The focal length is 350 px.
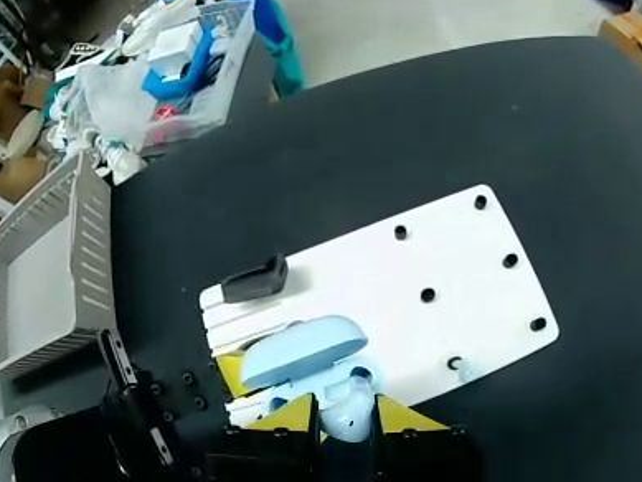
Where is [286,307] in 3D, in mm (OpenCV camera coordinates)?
(-31, 59, 303)

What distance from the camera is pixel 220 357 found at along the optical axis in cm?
13.9

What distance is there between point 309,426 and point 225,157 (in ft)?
1.157

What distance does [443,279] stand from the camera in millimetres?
281

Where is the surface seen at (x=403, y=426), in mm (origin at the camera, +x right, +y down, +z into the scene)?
(26, 60, 99)

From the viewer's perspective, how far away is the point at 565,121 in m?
0.318

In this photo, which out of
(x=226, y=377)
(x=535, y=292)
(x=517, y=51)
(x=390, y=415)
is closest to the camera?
(x=390, y=415)

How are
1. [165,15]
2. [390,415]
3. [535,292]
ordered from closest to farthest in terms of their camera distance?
[390,415] < [535,292] < [165,15]

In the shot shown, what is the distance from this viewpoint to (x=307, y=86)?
57.95 inches

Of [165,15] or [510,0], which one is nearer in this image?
[165,15]

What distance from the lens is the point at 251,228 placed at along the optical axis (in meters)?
0.350

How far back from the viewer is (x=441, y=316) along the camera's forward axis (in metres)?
0.271

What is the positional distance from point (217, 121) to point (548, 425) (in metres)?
0.631

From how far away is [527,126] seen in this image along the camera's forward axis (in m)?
0.326

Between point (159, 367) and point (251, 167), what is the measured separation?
0.783 ft

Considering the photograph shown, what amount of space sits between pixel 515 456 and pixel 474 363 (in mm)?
95

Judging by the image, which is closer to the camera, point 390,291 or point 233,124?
point 390,291

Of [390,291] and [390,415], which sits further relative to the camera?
[390,291]

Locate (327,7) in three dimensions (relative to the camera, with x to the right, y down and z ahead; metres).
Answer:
(0.011, -1.390, 1.731)

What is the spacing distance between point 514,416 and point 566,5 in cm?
249.0

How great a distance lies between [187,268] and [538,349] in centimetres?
35.2

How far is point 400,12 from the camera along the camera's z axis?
62.63 inches

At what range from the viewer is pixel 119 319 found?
351mm
